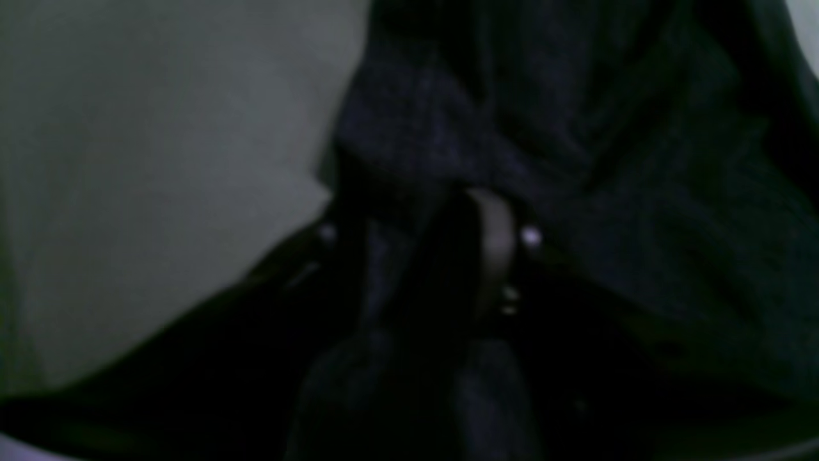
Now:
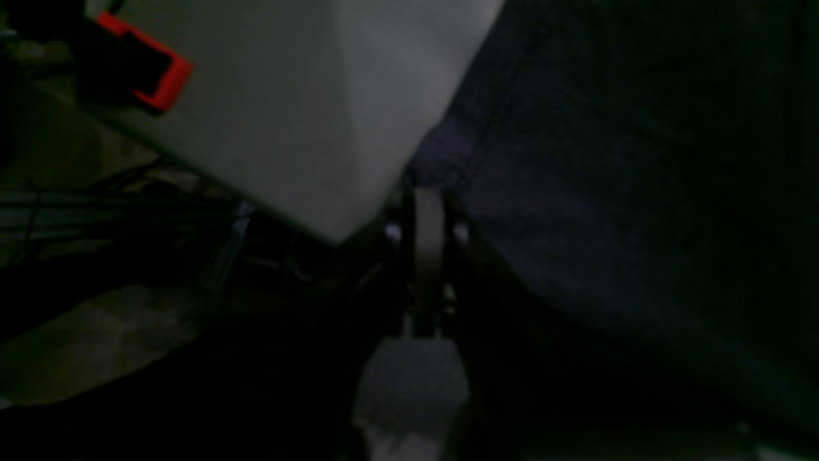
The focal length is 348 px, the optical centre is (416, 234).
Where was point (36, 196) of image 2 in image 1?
out of view
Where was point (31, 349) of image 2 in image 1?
out of view
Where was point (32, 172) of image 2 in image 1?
out of view
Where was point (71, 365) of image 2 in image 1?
out of view
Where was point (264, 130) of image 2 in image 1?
out of view
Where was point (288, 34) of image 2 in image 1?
out of view
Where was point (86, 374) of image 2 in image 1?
out of view
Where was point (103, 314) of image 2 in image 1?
out of view
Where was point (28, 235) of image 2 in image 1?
out of view
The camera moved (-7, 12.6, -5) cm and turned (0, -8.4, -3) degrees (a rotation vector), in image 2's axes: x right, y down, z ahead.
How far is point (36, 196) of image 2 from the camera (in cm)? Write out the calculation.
Match in image 1: out of view, so can't triangulate
Estimated depth ≈ 40.2 cm
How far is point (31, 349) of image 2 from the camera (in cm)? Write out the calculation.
Match in image 1: out of view, so can't triangulate
Estimated depth ≈ 99.9 cm
